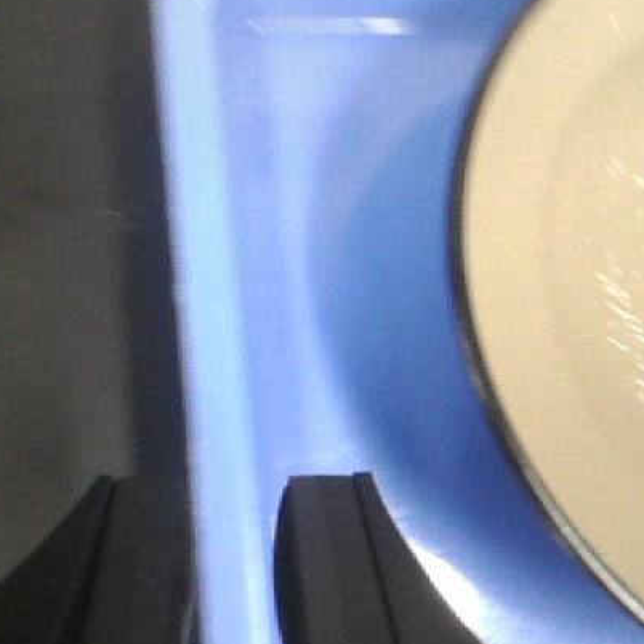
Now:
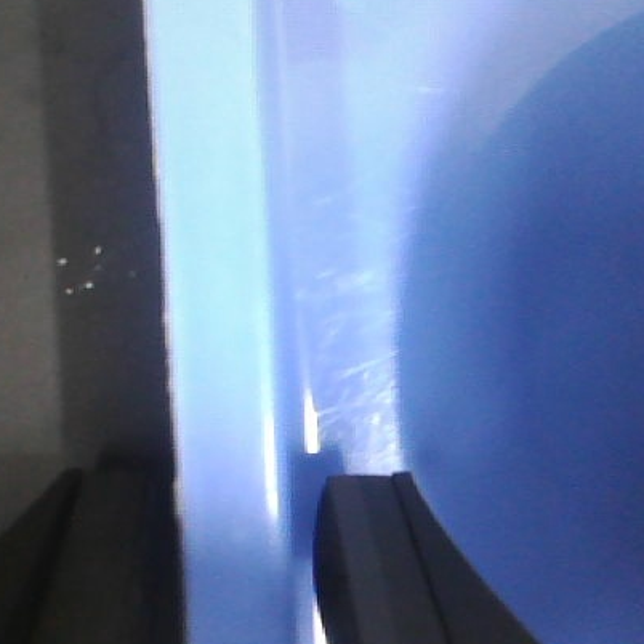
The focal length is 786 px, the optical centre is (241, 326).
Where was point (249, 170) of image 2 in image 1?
[207, 128]
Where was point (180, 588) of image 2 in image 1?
[184, 389]
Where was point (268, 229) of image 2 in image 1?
[218, 157]
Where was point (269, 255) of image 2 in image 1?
[219, 170]
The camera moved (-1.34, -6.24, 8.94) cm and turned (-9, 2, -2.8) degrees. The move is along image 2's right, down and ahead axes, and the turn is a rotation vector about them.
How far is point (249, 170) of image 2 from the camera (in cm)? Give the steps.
In image 1: (207, 128)
Lens distortion: small
Without the rotation = (207, 128) rotated by (9, -2, 2.8) degrees = (190, -13)
Disparity in y = -13 - 170 = -183 px
Pixels from centre = -13 - 326 = -339 px
Depth = (focal length * move down - pixels from centre * move ahead) / disparity = (786 * (-6.24) - (-339) * 8.94) / (-183) = (-4904.64 - (-3030.66)) / (-183) = -1873.98 / (-183) = 10.2 cm
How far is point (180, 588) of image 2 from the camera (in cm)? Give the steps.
In image 1: (184, 389)
Lens distortion: small
Without the rotation = (184, 389) rotated by (9, -2, 2.8) degrees = (156, 262)
Disparity in y = 262 - 588 = -326 px
Pixels from centre = 262 - 326 = -64 px
Depth = (focal length * move down - pixels from centre * move ahead) / disparity = (786 * (-6.24) - (-64) * 8.94) / (-326) = (-4904.64 - (-572.16)) / (-326) = -4332.48 / (-326) = 13.3 cm
